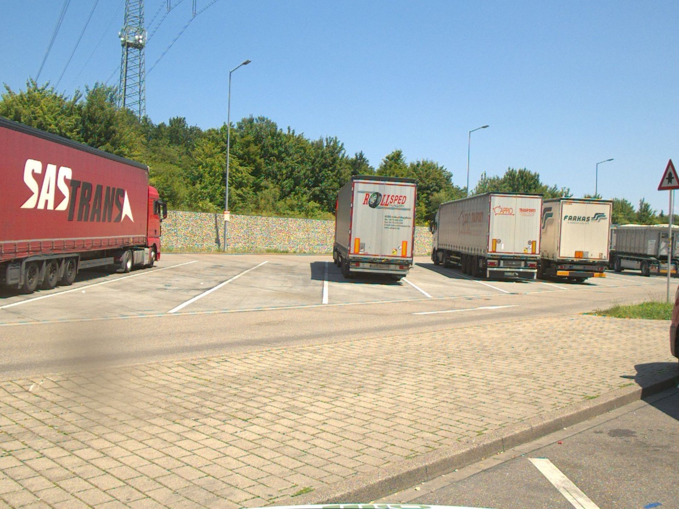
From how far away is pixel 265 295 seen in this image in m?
20.5

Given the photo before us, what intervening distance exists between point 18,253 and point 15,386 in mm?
11358

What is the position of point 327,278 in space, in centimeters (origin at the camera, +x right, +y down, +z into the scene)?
(-51, 94, 2870)

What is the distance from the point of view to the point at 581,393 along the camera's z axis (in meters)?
7.08

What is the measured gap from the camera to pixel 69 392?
6342mm

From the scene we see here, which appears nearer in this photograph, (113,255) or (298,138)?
(113,255)

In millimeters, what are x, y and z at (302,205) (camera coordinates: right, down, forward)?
(-3097, -3919, 58090)

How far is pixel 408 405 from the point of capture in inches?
248

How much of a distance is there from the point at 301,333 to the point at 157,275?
48.8ft

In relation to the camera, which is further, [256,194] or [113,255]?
[256,194]

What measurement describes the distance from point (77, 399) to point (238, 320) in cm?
793

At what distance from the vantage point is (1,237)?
1558 centimetres

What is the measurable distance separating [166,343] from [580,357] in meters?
5.93

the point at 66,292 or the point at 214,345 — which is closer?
the point at 214,345

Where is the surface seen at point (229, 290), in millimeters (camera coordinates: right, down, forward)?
(-3410, 1057, 21259)

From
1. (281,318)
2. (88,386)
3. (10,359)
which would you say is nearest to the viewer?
(88,386)

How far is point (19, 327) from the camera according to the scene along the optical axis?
1221 centimetres

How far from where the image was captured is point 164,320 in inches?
548

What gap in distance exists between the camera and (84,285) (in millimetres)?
20704

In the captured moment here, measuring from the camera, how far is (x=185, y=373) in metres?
7.32

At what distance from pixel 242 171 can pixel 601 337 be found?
4429 cm

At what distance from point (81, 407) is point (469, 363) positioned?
4.69 meters

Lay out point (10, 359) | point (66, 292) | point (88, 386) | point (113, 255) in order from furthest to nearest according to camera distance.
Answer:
point (113, 255)
point (66, 292)
point (10, 359)
point (88, 386)
